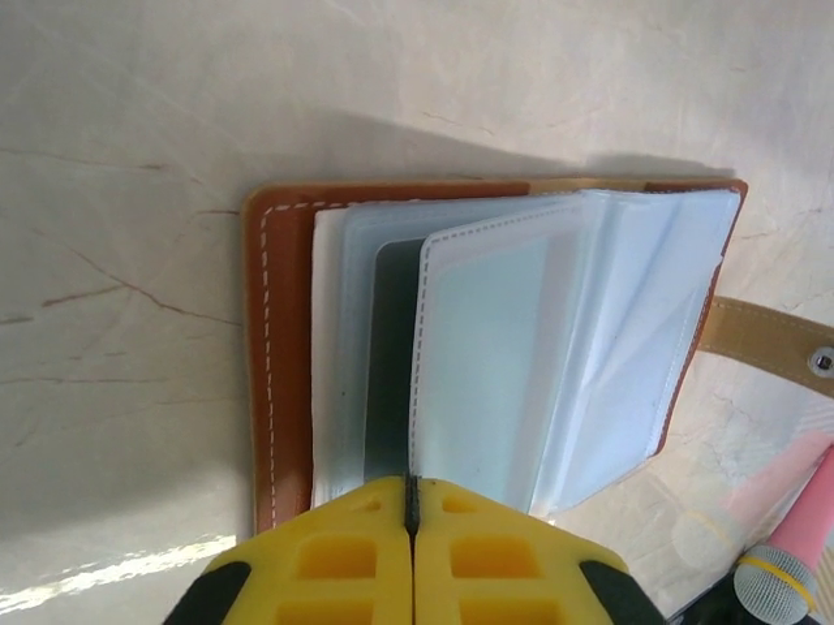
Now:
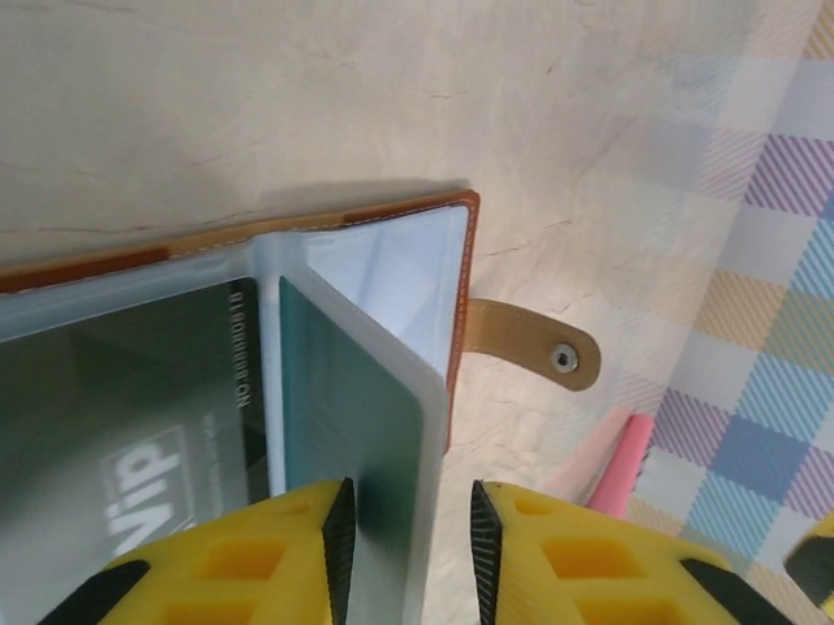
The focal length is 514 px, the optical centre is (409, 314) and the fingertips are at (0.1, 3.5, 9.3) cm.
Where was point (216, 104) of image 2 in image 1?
[575, 72]
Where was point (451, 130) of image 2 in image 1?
[738, 105]
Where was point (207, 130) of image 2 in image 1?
[565, 96]
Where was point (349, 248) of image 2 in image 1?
[654, 212]
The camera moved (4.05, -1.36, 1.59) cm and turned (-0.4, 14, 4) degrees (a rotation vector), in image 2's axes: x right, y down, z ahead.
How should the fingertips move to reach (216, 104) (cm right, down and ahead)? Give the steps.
Match in image 1: (575, 72)
Lens distortion: small
Corrected for the turn = (575, 72) rotated by (0.4, -14, -4) degrees = (428, 72)
Shift in x = 428 - 216 = 212 px
Pixels from centre = 428 - 409 = 19 px
Depth = (focal length × move right - pixels from centre × move ahead) / shift = (514 × 4.05 - 19 × 1.59) / 212 = (2081.7 - 30.21) / 212 = 2051.49 / 212 = 9.7 cm
Right of the camera = (x - centre x) × depth / focal length = (216 - 409) × 9.7 / 514 = -3.6 cm
Down from the camera = (y - centre y) × depth / focal length = (104 - 314) × 9.7 / 514 = -4.0 cm
Offset = (right, down, depth) - fingertips = (-3.6, -4.0, 9.7) - (0.1, 3.5, 9.3) = (-3.7, -7.5, 0.4) cm
If I closed now, would that point be between the fingertips? no
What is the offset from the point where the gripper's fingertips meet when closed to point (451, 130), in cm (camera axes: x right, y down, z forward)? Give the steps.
Match in image 1: (738, 105)
Lens distortion: small
Corrected for the turn = (738, 105) rotated by (0.4, -14, -4) degrees = (570, 108)
Shift in x = 570 - 451 = 119 px
Pixels from centre = 570 - 409 = 161 px
Depth = (focal length × move right - pixels from centre × move ahead) / shift = (514 × 4.05 - 161 × 1.59) / 119 = (2081.7 - 255.99) / 119 = 1825.71 / 119 = 15.3 cm
Right of the camera = (x - centre x) × depth / focal length = (451 - 409) × 15.3 / 514 = 1.3 cm
Down from the camera = (y - centre y) × depth / focal length = (130 - 314) × 15.3 / 514 = -5.5 cm
Offset = (right, down, depth) - fingertips = (1.3, -5.5, 15.3) - (0.1, 3.5, 9.3) = (1.2, -9.0, 6.0) cm
If I closed now, would that point be between the fingertips? no
